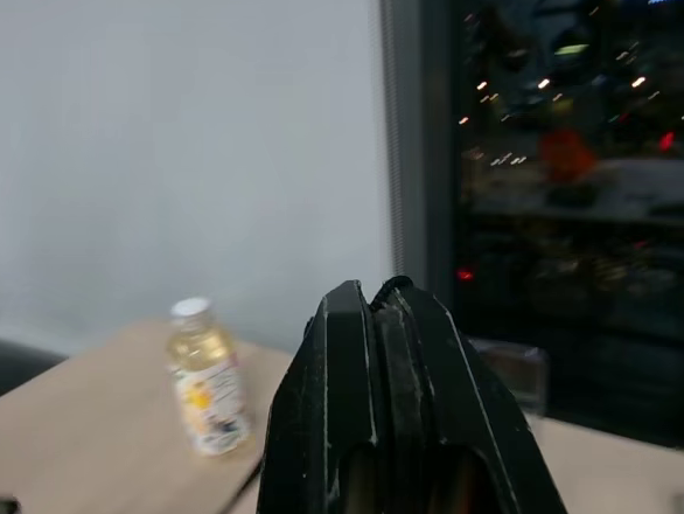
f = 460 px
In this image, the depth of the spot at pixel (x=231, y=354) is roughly 43.0 cm.
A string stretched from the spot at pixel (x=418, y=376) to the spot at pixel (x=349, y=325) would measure 1.4 cm.
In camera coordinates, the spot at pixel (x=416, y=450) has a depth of 6.0 cm.
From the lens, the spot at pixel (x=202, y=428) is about 43.6 cm away.
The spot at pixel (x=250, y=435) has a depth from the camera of 45.8 cm.
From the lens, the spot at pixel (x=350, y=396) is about 6.2 cm away.
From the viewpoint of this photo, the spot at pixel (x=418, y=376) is 6.7 cm away.
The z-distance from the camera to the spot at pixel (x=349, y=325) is 7.4 cm.
